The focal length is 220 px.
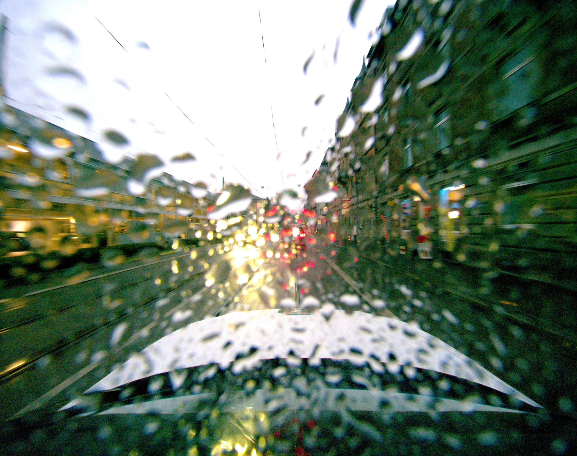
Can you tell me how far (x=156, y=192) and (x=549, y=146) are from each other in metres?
26.4

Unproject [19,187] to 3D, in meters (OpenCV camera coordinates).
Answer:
(-12.98, -1.83, 10.25)

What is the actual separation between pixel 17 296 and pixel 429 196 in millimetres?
14357

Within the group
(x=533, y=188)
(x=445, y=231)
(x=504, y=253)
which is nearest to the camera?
(x=533, y=188)

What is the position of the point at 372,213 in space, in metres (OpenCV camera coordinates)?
(6.82, -1.08, 18.27)

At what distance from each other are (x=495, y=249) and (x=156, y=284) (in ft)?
35.1

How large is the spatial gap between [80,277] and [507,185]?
46.2ft

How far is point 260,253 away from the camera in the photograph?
12.7 metres

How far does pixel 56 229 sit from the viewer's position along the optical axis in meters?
15.3

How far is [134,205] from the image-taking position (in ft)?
57.8

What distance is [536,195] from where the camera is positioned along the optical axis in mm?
5965

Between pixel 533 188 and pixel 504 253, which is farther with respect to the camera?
pixel 504 253

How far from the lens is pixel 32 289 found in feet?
17.4

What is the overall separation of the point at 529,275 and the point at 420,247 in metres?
3.76

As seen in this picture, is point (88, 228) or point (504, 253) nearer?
point (504, 253)

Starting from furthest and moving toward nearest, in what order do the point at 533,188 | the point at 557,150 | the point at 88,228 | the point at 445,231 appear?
the point at 88,228 > the point at 445,231 > the point at 533,188 > the point at 557,150

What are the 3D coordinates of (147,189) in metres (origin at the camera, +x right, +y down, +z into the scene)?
(-12.92, -3.29, 19.20)

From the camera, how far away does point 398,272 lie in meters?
8.23

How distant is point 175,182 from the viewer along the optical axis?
24005 millimetres

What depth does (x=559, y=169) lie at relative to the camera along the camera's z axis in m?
5.44

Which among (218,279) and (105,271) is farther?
(105,271)

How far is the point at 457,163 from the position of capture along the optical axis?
342 inches

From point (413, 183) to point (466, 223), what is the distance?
4370mm
